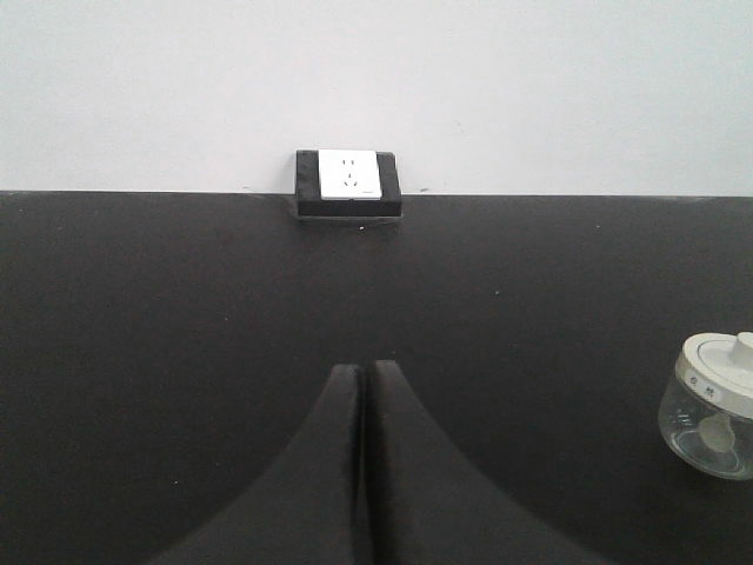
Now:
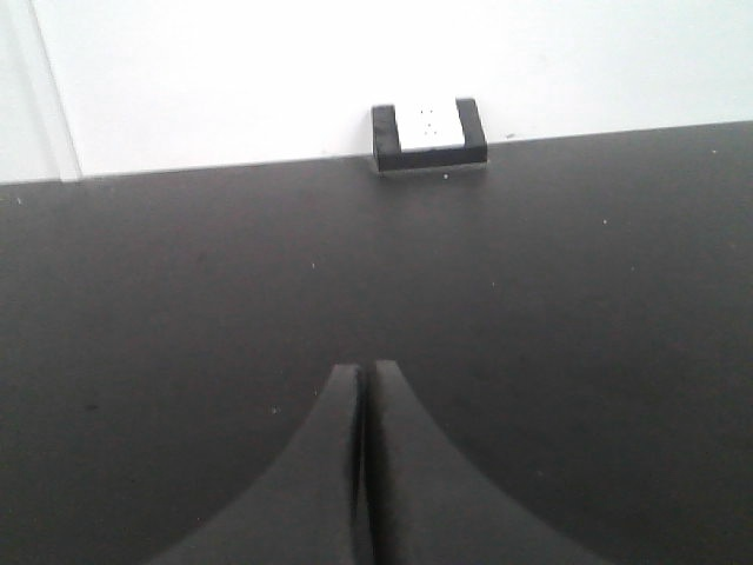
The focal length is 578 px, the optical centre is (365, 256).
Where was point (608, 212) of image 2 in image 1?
[502, 282]
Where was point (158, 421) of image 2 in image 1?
[58, 489]
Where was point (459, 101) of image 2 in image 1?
[379, 155]
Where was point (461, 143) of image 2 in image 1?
[378, 196]
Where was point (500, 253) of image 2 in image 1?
[404, 318]
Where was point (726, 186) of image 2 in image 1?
[603, 264]
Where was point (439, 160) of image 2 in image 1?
[356, 210]
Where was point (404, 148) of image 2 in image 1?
[324, 196]
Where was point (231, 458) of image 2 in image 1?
[131, 532]
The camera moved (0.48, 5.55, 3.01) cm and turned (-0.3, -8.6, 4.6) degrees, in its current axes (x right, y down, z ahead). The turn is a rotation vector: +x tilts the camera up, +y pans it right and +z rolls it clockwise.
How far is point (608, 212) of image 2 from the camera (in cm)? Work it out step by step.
Same point in image 1: (502, 282)
Lens distortion: small
With the camera's turn undone = (502, 282) rotated by (0.3, 8.6, -4.6) degrees = (599, 265)
Parallax in y = 265 - 212 = 53 px
Pixels from centre = 265 - 256 = 9 px
Depth = (focal length * move down - pixels from centre * move ahead) / parallax = (578 * 5.55 - 9 * 3.01) / 53 = (3207.9 - 27.09) / 53 = 3180.81 / 53 = 60.0 cm
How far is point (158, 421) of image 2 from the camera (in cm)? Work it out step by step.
Same point in image 1: (58, 489)
Lens distortion: small
With the camera's turn undone = (58, 489) rotated by (0.3, 8.6, -4.6) degrees = (180, 490)
Parallax in y = 490 - 421 = 69 px
Pixels from centre = 490 - 256 = 234 px
Depth = (focal length * move down - pixels from centre * move ahead) / parallax = (578 * 5.55 - 234 * 3.01) / 69 = (3207.9 - 704.34) / 69 = 2503.56 / 69 = 36.3 cm
